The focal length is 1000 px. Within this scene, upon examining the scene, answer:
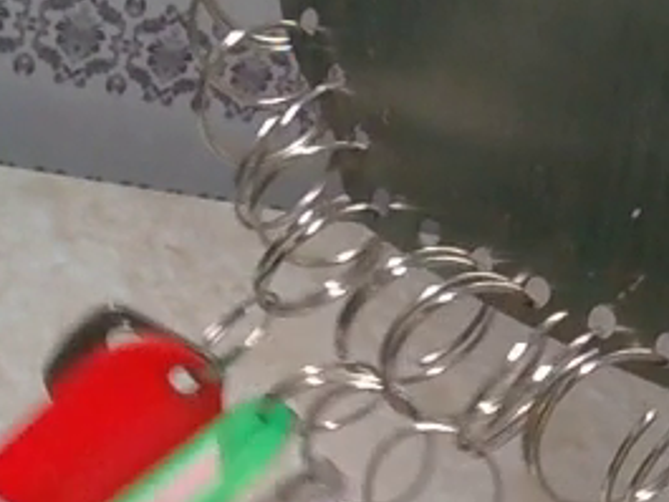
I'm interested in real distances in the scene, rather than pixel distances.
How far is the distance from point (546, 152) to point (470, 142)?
12mm

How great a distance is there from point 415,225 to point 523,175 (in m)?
0.020

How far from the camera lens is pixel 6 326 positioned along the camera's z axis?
518 millimetres

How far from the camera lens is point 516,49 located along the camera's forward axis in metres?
0.125

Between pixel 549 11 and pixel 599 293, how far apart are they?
0.112 ft

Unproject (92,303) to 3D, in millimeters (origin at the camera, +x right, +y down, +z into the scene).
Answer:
(-132, 30, 561)

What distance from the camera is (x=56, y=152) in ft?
2.396

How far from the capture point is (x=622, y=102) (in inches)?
4.53

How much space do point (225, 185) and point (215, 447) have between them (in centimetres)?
65.8

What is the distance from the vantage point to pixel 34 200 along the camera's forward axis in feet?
2.074

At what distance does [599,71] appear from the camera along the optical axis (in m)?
0.117

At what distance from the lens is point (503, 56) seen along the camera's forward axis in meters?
0.126

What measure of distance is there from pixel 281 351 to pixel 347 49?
0.448 metres

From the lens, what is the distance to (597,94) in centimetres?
11.8

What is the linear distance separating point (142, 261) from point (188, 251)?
1.52 inches

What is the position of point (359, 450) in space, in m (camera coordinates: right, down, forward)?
(0.014, 0.107, 0.526)

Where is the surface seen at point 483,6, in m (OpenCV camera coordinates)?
(0.019, -0.030, 0.128)

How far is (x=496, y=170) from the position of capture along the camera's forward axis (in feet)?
0.422
